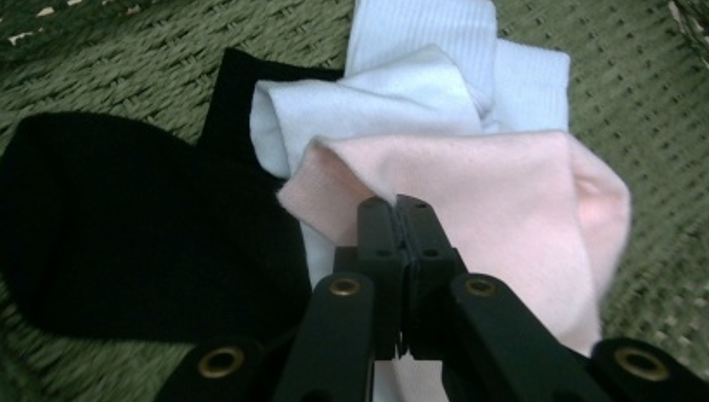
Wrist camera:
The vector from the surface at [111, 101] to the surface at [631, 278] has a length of 10 in.
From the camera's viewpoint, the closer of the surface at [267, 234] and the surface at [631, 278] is the surface at [267, 234].
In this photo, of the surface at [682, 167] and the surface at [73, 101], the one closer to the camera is the surface at [73, 101].
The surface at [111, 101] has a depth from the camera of 6 in.
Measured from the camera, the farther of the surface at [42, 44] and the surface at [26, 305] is the surface at [42, 44].
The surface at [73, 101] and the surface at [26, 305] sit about 3 in from each other.
